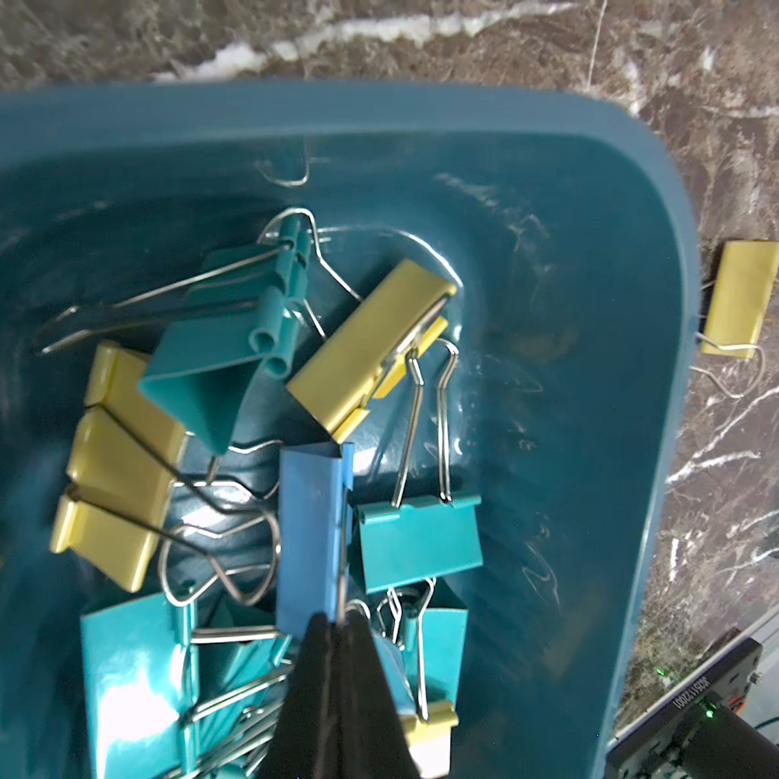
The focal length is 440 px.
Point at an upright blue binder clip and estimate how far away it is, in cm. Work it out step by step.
Pixel: (313, 533)
Endpoints: (281, 540), (346, 543)
Size in the image = sqrt((346 - 281)^2 + (543 - 540)^2) = 65 px
True size ≈ 1.9 cm
Distance from the camera = focal length * true size / size in the image = 440 * 1.9 / 65 = 12.9 cm
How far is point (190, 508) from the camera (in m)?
0.129
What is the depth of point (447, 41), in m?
0.125
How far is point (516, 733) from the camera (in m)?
0.179
